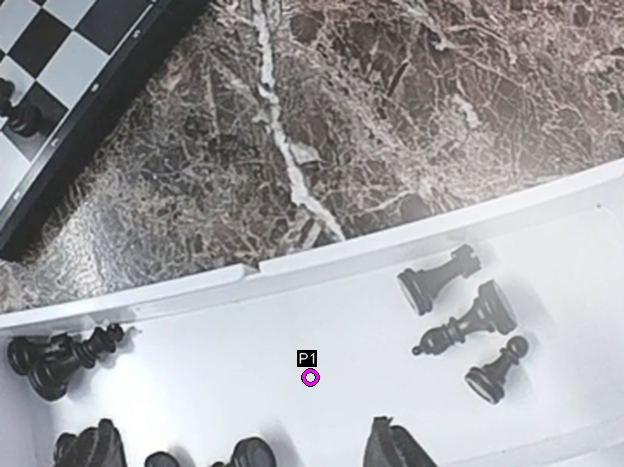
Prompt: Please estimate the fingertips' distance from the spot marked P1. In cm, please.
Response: 12.1

